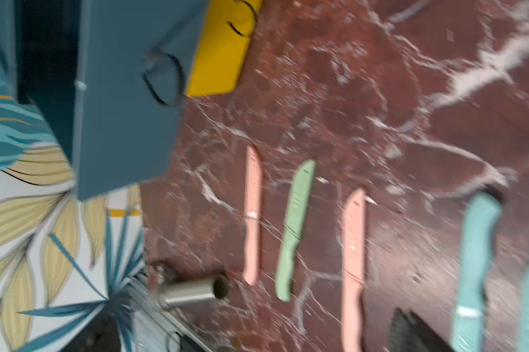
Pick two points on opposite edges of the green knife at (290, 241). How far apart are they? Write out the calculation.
Actual size: about 16.6 cm
Endpoints: (279, 298), (306, 160)
Size in the image = sqrt((306 - 279)^2 + (298 - 160)^2) = 141 px
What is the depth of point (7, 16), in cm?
23.8
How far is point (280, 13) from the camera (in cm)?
35.1
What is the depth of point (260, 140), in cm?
39.8
